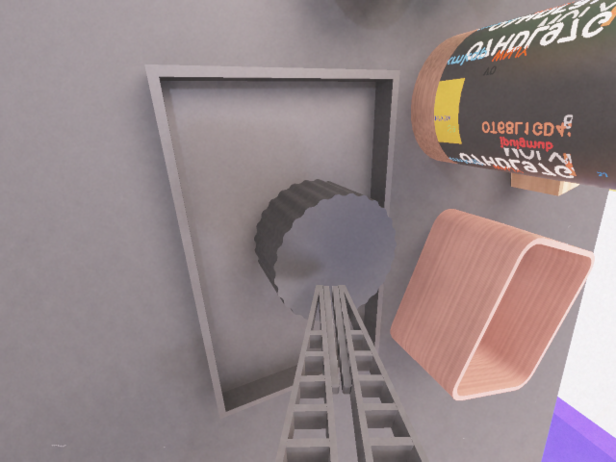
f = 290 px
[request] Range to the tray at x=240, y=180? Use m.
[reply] Around 0.119 metres
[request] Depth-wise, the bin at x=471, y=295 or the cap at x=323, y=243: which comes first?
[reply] The cap
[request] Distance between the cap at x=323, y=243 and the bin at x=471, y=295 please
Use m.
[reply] Around 0.092 metres
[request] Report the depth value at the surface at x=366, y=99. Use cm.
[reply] Around 12.9 centimetres
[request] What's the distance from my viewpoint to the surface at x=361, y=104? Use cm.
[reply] Around 12.9 centimetres
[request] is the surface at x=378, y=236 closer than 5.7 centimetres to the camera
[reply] No
